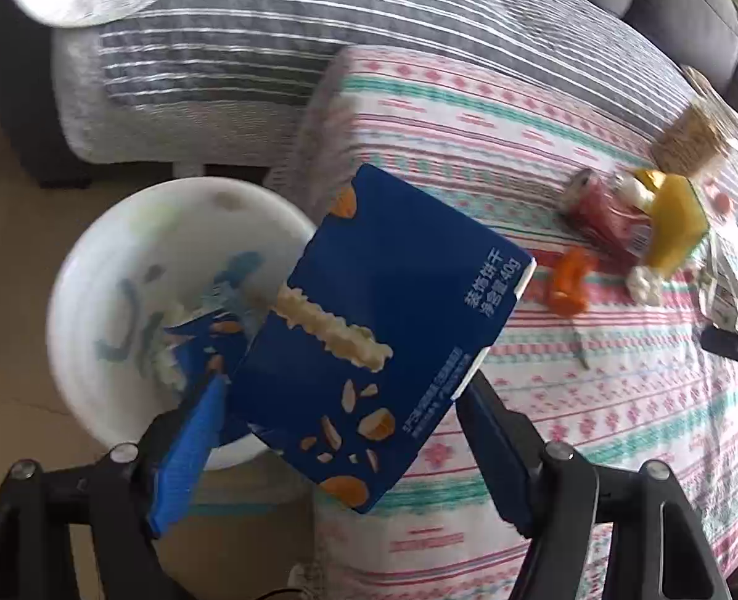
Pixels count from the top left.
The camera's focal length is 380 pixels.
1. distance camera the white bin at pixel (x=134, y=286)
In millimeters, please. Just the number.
264
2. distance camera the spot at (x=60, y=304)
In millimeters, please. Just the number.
179
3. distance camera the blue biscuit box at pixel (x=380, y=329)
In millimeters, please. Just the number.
98
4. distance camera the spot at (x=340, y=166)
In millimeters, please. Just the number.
262
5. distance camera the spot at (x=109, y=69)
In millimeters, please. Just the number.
288
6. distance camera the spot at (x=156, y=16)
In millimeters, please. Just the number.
259
